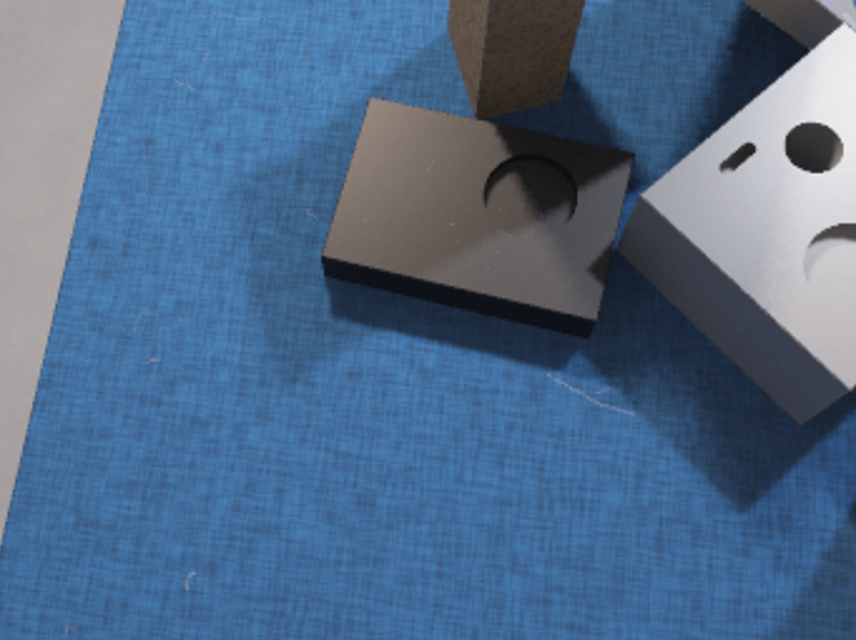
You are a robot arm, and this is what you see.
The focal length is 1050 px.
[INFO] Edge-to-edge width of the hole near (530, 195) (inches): 1.5 in
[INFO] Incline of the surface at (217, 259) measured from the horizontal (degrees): 0°
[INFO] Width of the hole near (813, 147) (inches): 0.8 in
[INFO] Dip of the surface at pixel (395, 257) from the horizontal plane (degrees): 1°
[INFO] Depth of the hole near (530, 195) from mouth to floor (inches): 0.2 in
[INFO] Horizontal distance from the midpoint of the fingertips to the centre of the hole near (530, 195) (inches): 8.1 in
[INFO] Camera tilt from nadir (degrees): 20°
